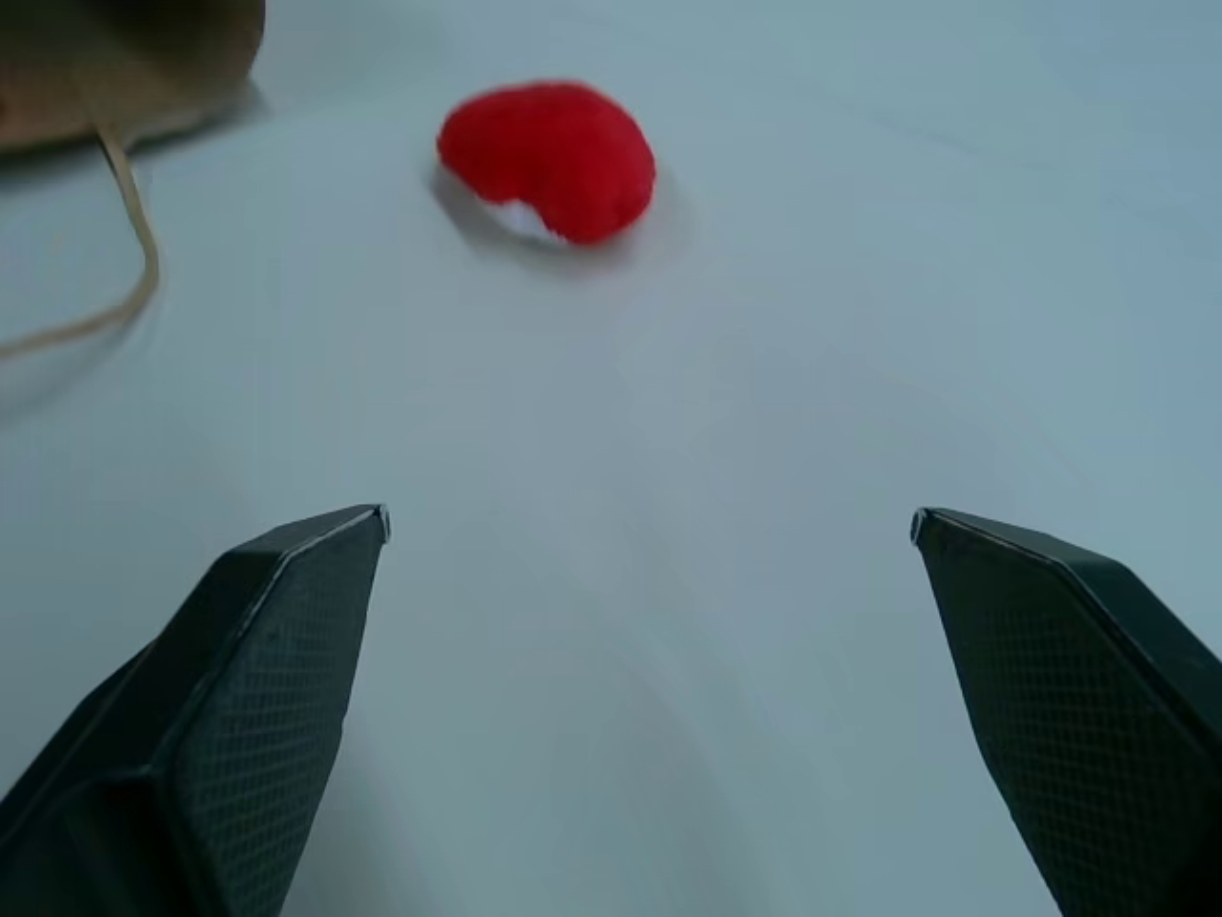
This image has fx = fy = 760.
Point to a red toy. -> (548,157)
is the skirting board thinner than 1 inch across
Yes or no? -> I'd need a view that shows the skirting board, and this one doesn't.
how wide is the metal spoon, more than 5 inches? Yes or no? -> The camera can't see the metal spoon from here.
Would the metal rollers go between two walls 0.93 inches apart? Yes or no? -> I can't spot any metal rollers.
